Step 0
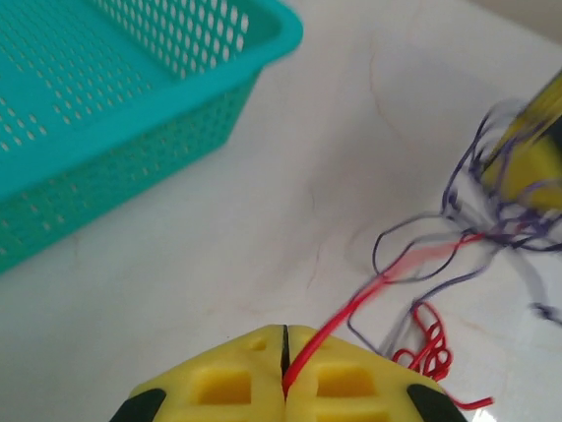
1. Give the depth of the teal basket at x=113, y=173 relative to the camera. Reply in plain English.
It's about 21.0 centimeters away.
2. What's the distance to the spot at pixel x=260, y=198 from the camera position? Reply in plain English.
Close to 28.0 centimeters.
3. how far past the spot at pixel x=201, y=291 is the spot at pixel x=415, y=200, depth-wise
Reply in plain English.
Depth difference is 6.5 centimeters.
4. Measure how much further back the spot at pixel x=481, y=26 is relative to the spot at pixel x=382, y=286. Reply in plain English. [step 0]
Estimated 22.2 centimeters.
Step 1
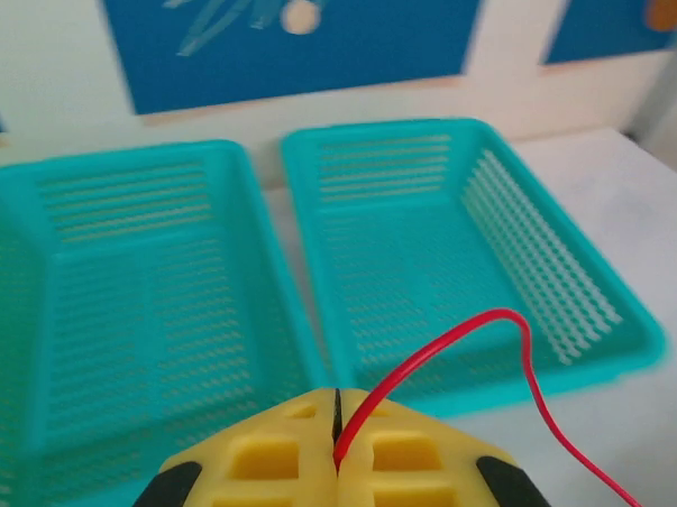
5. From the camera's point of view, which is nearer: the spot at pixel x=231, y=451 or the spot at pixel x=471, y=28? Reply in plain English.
The spot at pixel x=231, y=451, it seems.
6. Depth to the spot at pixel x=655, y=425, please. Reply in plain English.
40.1 centimeters, roughly.
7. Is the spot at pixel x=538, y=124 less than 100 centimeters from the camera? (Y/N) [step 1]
Y
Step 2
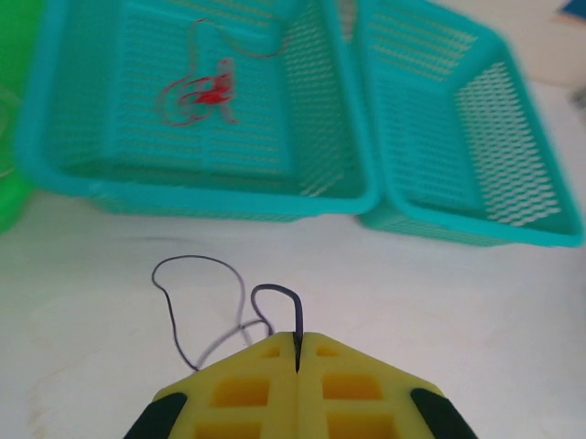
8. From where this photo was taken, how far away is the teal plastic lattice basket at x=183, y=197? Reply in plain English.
Around 23.9 centimeters.
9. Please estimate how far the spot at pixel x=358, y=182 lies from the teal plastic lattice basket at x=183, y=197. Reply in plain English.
About 15.2 centimeters, straight-line.
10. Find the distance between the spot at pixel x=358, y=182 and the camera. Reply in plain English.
I'd say 31.5 centimeters.
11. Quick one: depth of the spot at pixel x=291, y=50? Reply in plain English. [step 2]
45.0 centimeters, roughly.
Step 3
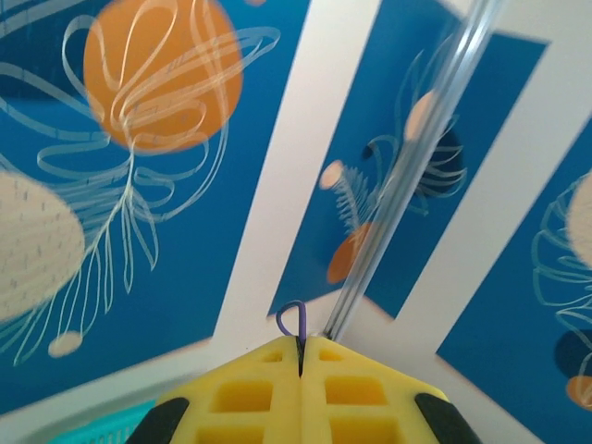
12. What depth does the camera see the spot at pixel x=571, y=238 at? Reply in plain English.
The spot at pixel x=571, y=238 sits about 60.1 centimeters away.
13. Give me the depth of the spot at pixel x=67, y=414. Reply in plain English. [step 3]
Around 48.5 centimeters.
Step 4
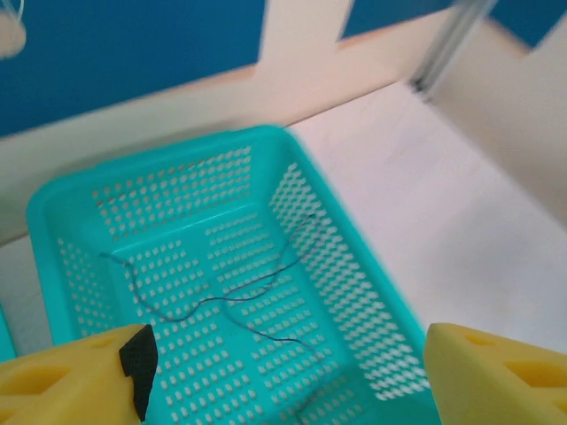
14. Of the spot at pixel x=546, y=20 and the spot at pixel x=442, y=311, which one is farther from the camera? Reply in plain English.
The spot at pixel x=546, y=20 is deeper.
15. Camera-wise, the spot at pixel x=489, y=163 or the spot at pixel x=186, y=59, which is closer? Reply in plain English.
The spot at pixel x=186, y=59 sits closer.
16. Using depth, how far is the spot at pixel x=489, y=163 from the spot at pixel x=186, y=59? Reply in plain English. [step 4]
approx 50.1 centimeters
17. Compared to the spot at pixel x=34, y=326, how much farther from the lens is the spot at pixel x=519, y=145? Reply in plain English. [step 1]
It's 29.2 centimeters deeper.
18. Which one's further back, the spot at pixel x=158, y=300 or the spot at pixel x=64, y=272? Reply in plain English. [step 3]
the spot at pixel x=158, y=300
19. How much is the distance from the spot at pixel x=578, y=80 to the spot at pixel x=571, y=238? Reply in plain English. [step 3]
That's roughly 25.6 centimeters.
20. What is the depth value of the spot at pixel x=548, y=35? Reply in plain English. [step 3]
The spot at pixel x=548, y=35 sits about 59.8 centimeters away.
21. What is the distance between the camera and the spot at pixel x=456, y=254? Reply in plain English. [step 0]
Somewhere near 27.8 centimeters.
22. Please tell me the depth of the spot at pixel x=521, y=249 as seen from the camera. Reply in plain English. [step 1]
47.4 centimeters from the camera.
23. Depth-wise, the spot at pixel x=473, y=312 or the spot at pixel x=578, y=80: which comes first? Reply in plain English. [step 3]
The spot at pixel x=578, y=80.
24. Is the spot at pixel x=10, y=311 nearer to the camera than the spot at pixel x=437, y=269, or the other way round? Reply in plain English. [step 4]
The spot at pixel x=10, y=311 is closer.
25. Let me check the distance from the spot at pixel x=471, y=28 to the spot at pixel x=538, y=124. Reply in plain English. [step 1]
Somewhere around 23.4 centimeters.
